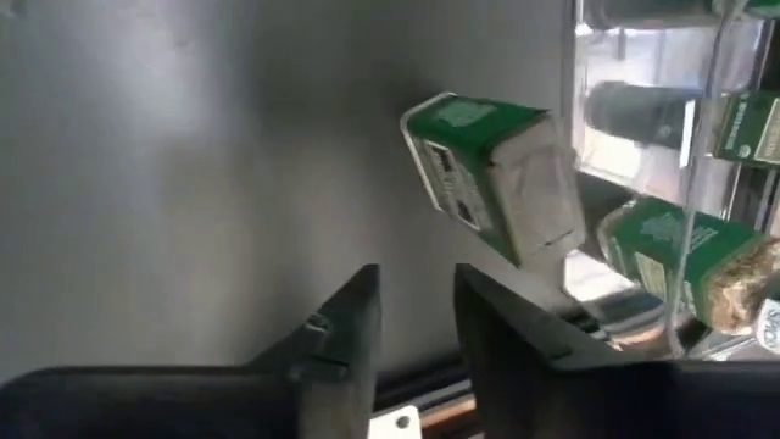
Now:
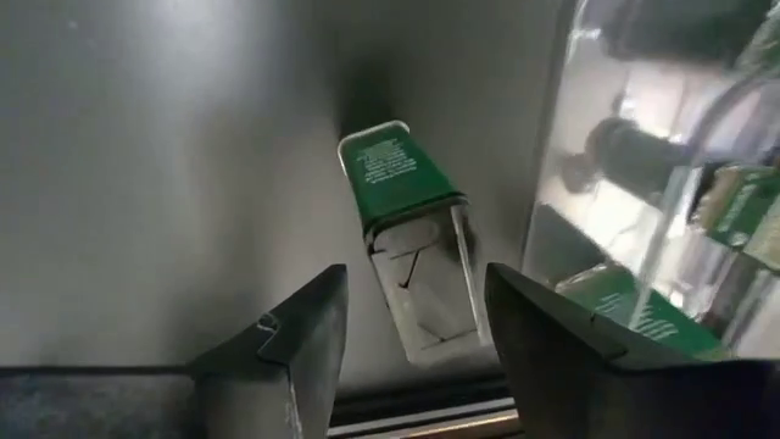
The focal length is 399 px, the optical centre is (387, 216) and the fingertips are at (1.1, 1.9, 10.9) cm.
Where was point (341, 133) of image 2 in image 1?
[396, 114]
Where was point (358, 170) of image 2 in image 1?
[440, 125]
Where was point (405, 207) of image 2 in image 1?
[507, 128]
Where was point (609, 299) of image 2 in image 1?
[651, 222]
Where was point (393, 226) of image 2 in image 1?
[502, 143]
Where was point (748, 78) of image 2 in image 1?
[724, 18]
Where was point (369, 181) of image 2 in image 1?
[459, 125]
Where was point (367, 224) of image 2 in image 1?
[479, 148]
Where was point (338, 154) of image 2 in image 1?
[401, 128]
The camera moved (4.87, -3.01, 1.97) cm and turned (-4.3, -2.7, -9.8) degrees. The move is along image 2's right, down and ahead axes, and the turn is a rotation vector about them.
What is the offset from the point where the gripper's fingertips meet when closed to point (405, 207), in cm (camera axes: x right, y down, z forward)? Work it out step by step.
In image 1: (507, 128)
Lens distortion: small
With the camera's turn undone = (507, 128) rotated by (4.3, 2.7, 9.8) degrees = (546, 119)
Parallax in x = 546 − 405 = 141 px
Pixels from centre = 546 − 387 = 159 px
Depth = (focal length × move right − pixels from centre × move ahead) ÷ parallax = (399 × 4.87 − 159 × 1.97) ÷ 141 = (1943.13 − 313.23) ÷ 141 = 1629.9 ÷ 141 = 11.6 cm
Right of the camera = (x − centre x) × depth ÷ focal length = (405 − 387) × 11.6 ÷ 399 = 0.5 cm
Down from the camera = (y − centre y) × depth ÷ focal length = (207 − 216) × 11.6 ÷ 399 = -0.3 cm
Offset = (right, down, depth) − fingertips = (0.5, -0.3, 11.6) − (1.1, 1.9, 10.9) = (-0.6, -2.2, 0.7) cm
Between the fingers? maybe
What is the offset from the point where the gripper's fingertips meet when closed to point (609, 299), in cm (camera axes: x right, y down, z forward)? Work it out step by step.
In image 1: (651, 222)
Lens distortion: small
With the camera's turn undone = (651, 222) rotated by (4.3, 2.7, 9.8) degrees = (676, 240)
Parallax in x = 676 − 609 = 67 px
Pixels from centre = 676 − 387 = 289 px
Depth = (focal length × move right − pixels from centre × move ahead) ÷ parallax = (399 × 4.87 − 289 × 1.97) ÷ 67 = (1943.13 − 569.33) ÷ 67 = 1373.8 ÷ 67 = 20.5 cm
Right of the camera ≈ 11.6 cm
Down from the camera ≈ 4.3 cm
Offset = (right, down, depth) − fingertips = (11.6, 4.3, 20.5) − (1.1, 1.9, 10.9) = (10.5, 2.4, 9.6) cm
Between the fingers? no
